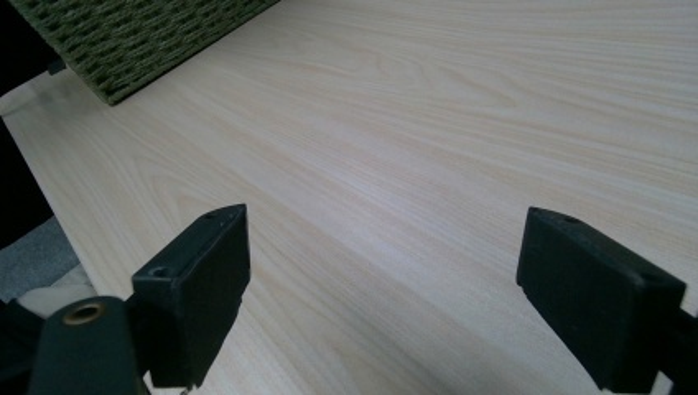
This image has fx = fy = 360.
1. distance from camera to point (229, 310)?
83mm
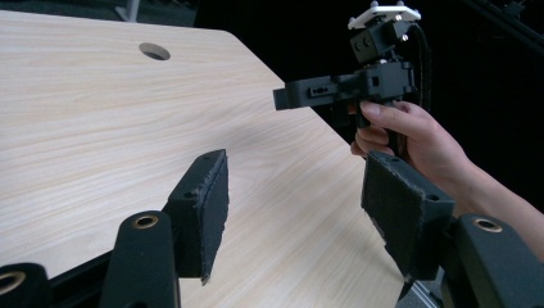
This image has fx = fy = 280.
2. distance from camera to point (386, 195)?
86mm
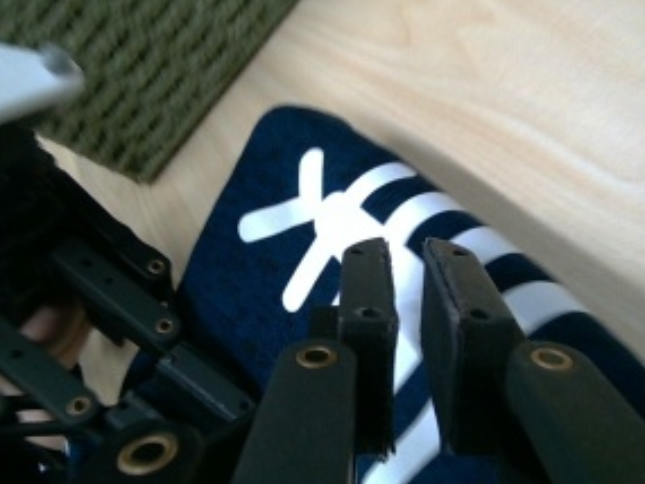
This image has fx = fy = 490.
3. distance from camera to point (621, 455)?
48mm
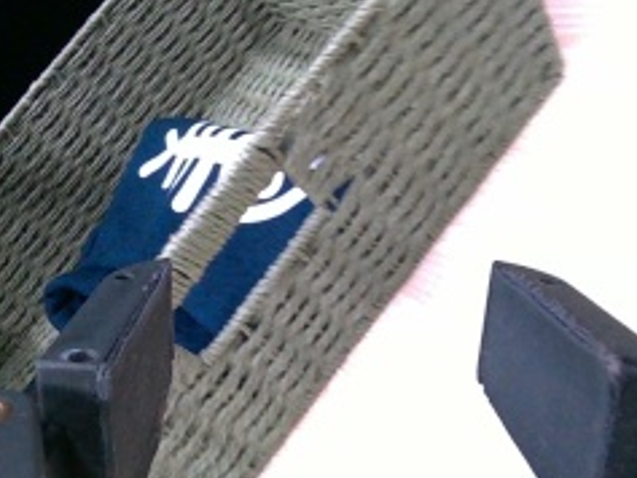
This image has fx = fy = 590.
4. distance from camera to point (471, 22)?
266mm
